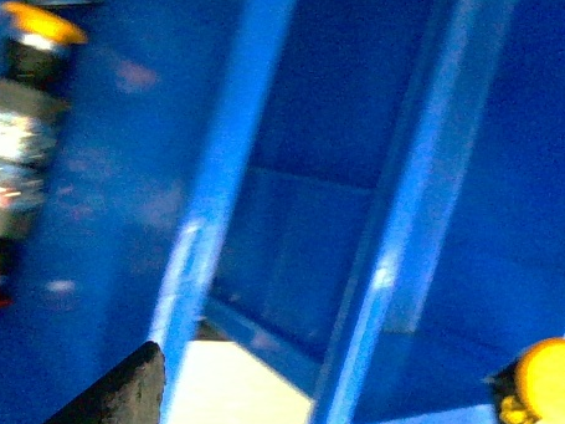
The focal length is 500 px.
Query: right shift needed to reach the yellow cap @ x=31, y=20? True or false?
Result: False
